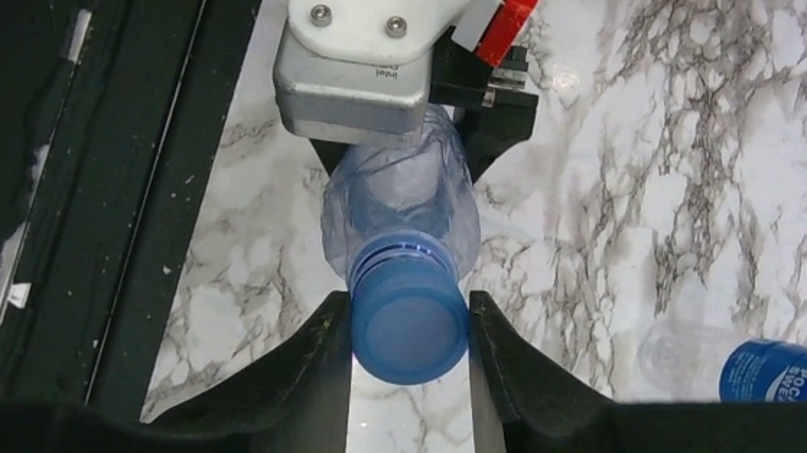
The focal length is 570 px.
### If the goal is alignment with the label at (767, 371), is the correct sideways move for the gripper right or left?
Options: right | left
right

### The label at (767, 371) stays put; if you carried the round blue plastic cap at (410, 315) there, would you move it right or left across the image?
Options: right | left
right

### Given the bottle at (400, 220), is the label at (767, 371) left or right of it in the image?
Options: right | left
right

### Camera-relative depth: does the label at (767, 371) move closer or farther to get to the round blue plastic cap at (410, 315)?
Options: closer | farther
closer

